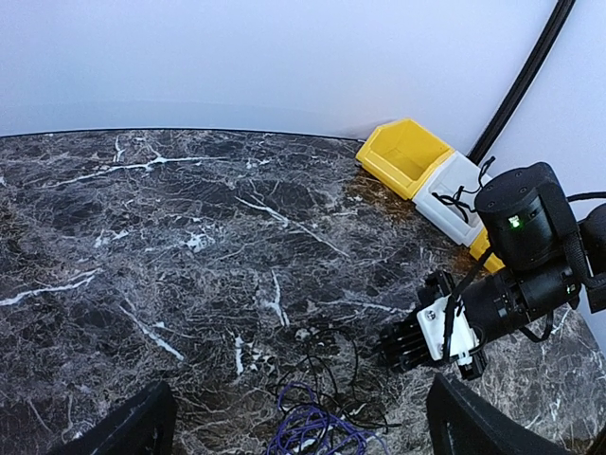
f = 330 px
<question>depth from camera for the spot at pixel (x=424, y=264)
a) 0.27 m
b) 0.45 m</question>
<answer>b) 0.45 m</answer>
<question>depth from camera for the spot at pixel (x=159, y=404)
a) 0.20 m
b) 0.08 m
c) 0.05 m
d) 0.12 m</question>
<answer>b) 0.08 m</answer>
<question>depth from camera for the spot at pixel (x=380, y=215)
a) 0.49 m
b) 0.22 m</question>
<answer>a) 0.49 m</answer>
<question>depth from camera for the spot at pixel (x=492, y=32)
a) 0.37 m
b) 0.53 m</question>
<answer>b) 0.53 m</answer>
